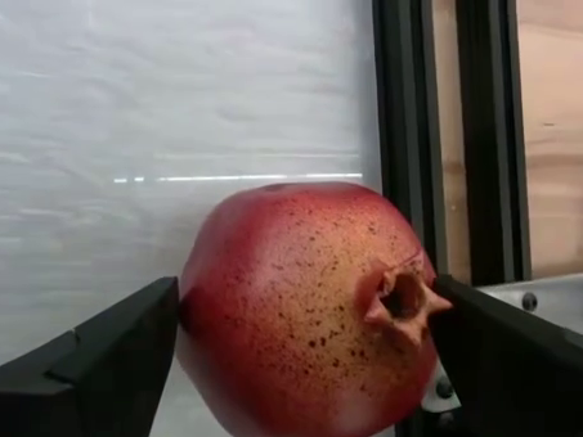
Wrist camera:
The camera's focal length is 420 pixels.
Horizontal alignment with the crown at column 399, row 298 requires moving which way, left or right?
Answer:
Right
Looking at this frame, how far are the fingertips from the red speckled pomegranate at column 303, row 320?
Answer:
1.6 cm
